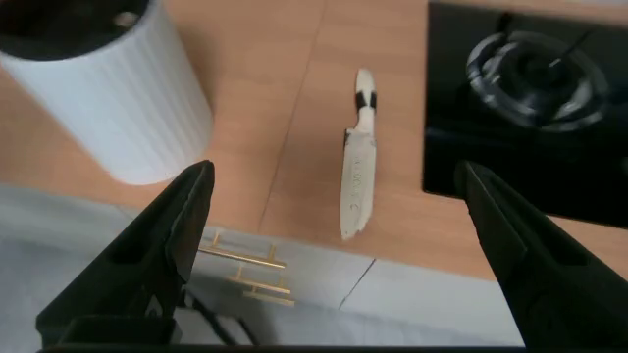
[INFO] width across the pale knife at (357, 161) (centimetres): 4.4
[INFO] the pale knife at (357, 161) depth from viewpoint (centimetres): 42.9
